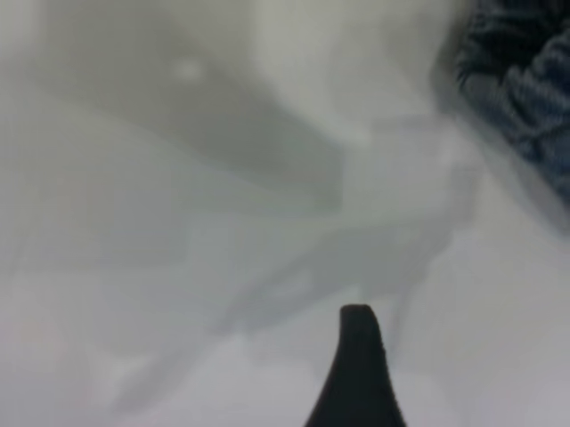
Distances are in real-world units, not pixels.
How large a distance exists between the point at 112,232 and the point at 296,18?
0.235ft

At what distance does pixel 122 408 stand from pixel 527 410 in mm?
136

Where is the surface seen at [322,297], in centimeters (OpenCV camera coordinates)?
(0.9, 2.3, 16.3)

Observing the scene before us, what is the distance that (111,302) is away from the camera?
0.473 ft

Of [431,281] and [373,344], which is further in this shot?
[431,281]

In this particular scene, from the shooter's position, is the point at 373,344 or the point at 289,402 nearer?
the point at 373,344

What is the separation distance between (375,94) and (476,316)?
7.9 cm

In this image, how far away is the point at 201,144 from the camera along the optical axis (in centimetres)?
14.2

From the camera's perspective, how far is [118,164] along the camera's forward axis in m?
0.135

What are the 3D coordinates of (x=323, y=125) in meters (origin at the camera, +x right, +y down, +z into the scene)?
(0.009, -0.026, 0.148)

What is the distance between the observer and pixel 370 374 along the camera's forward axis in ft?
0.317

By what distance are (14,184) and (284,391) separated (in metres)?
0.094

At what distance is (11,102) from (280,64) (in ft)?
0.211

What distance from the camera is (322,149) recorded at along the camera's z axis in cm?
15.0

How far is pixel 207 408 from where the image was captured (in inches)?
6.30

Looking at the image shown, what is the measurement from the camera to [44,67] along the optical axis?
126 mm

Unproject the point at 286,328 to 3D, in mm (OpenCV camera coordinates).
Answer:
(-1, 33, 163)

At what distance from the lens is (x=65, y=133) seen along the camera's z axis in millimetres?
130

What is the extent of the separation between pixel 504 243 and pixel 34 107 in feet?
0.454

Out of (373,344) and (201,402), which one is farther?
(201,402)

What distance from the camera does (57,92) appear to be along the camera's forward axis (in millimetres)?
128
